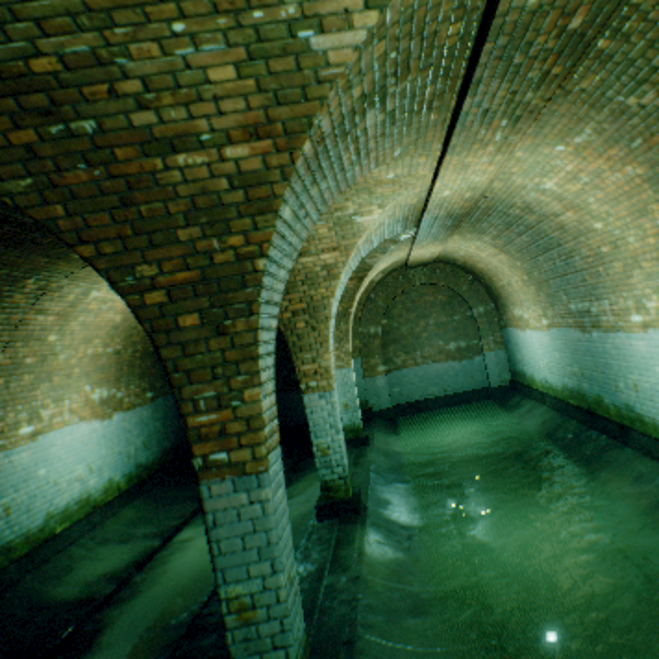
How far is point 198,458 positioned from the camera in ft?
13.6

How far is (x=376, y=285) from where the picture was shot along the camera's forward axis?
1865cm

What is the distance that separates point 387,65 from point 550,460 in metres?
8.91

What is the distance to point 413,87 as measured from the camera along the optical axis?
4117 millimetres

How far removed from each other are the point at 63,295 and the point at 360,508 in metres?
5.74

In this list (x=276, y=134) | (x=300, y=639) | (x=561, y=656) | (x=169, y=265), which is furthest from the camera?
(x=561, y=656)

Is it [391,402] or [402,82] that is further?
[391,402]

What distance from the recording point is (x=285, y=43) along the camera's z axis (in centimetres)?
296

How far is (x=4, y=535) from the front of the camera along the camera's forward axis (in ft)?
32.2

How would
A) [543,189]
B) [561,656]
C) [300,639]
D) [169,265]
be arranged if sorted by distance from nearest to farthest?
[169,265]
[300,639]
[561,656]
[543,189]

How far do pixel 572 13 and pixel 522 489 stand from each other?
26.7ft

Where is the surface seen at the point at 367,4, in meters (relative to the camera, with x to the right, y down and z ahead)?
(0.19, -1.61, 2.79)

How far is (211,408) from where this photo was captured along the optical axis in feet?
13.5

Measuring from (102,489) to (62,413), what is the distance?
1995 millimetres

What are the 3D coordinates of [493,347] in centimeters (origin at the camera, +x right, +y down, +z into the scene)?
(528, 54, 1834)

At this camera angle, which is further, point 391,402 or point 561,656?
point 391,402

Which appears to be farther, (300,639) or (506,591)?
(506,591)

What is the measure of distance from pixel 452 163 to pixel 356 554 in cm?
473

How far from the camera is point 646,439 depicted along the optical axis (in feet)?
27.6

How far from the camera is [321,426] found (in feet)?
29.9

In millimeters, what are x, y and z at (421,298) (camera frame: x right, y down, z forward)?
(3074, -1025, 18999)

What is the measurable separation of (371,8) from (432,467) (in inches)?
410

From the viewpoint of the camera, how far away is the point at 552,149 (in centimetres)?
629
